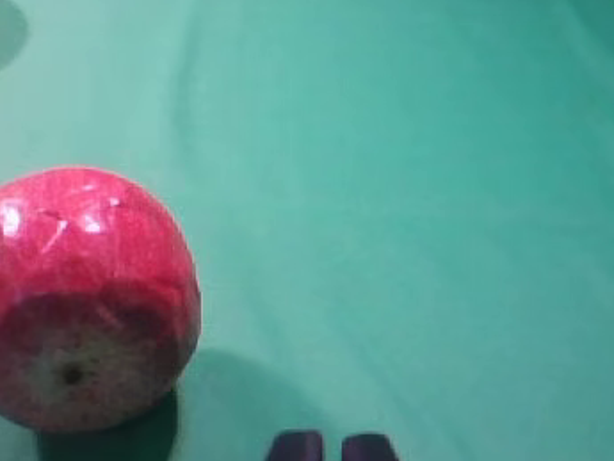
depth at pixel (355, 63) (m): 0.50
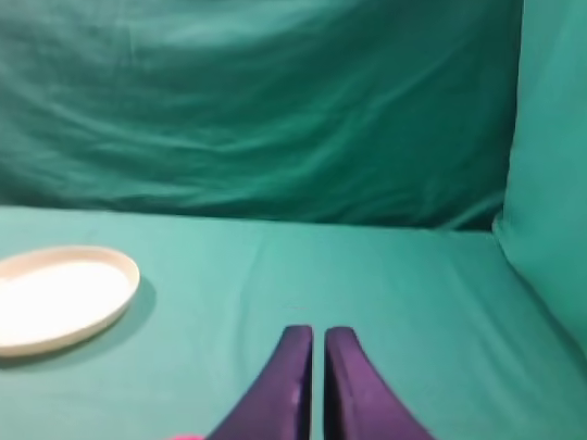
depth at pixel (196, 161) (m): 0.79
